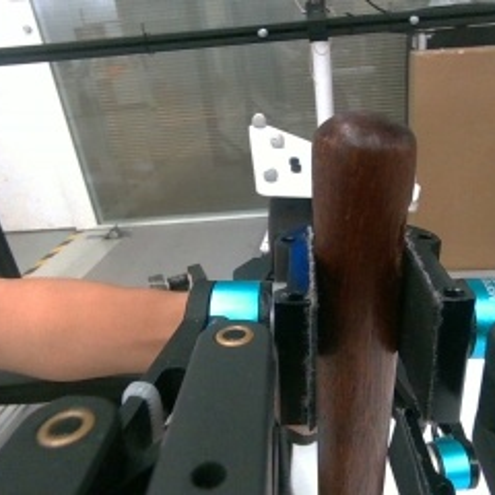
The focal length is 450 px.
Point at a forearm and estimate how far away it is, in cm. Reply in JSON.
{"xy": [50, 328], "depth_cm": 34.8}
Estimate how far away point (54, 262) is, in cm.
245.3
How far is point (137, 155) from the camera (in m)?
2.613
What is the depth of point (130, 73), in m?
2.423
